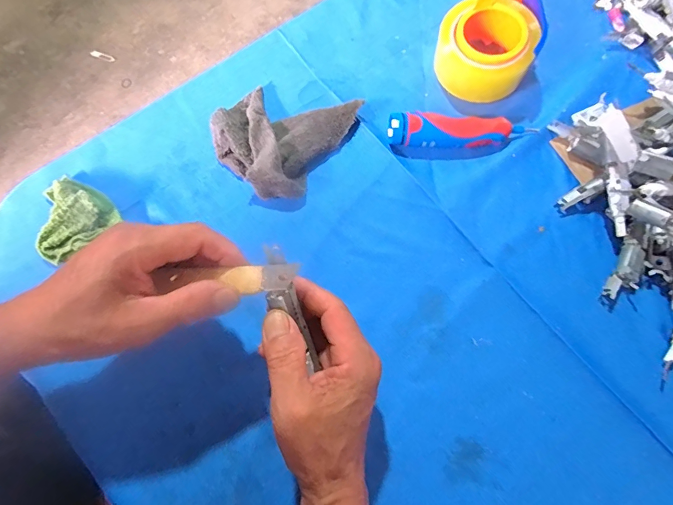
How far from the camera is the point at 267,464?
317 mm

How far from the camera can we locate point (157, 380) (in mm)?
337

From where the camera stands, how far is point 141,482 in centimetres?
30.8

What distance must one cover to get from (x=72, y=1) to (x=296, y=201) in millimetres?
1398

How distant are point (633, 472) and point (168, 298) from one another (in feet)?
1.283

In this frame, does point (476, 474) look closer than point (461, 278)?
Yes

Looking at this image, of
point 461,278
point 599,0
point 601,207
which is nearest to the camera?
point 461,278

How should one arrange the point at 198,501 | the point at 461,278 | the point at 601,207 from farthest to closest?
the point at 601,207, the point at 461,278, the point at 198,501

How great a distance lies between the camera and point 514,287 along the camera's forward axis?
0.376 metres

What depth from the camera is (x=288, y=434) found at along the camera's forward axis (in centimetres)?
23.8

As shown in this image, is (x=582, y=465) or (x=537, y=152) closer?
(x=582, y=465)

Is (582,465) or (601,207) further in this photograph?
(601,207)

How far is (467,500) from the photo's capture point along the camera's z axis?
316mm

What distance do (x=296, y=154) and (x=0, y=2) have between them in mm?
1510

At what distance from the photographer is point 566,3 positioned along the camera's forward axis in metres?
0.516

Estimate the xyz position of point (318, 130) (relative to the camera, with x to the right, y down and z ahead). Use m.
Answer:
(-0.018, -0.123, 0.406)

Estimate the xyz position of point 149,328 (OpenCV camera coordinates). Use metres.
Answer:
(-0.116, 0.047, 0.250)

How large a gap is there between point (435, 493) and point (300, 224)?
0.256 m

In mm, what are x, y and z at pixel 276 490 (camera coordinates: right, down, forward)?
(-47, 184, 311)

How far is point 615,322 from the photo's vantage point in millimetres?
373

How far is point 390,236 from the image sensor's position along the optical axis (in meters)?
0.391

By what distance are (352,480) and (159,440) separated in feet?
0.537

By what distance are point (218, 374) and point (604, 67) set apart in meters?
0.549
